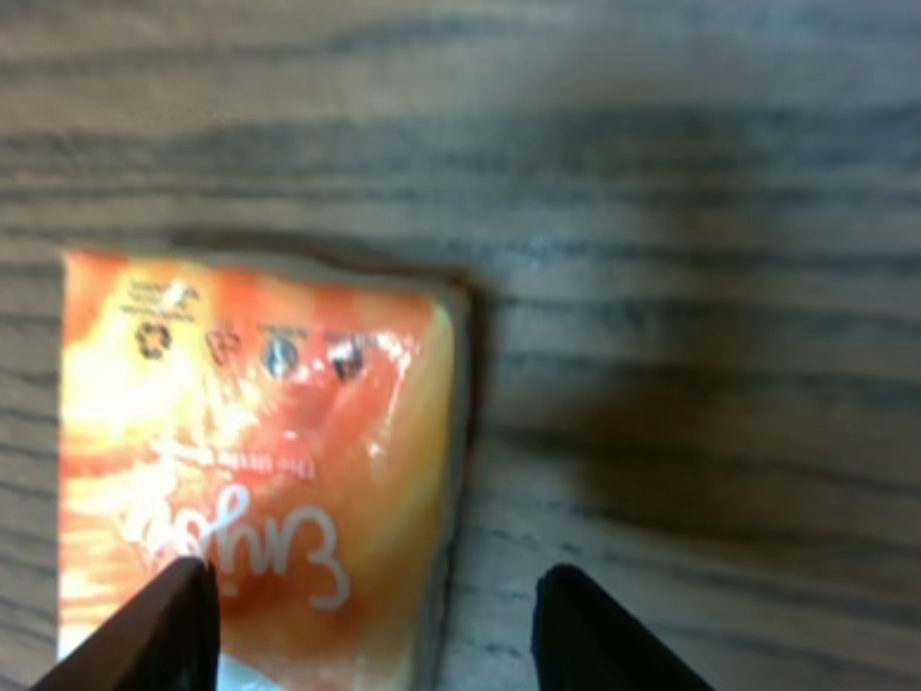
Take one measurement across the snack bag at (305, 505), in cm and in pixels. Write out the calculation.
Physical size ≈ 5.2 cm
Opposite edges: (60, 495), (452, 511)
Size in the image = √((452 − 60)² + (511 − 495)²) = 392 px
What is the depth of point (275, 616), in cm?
9.5
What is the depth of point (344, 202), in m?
0.114
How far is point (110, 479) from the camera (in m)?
0.100
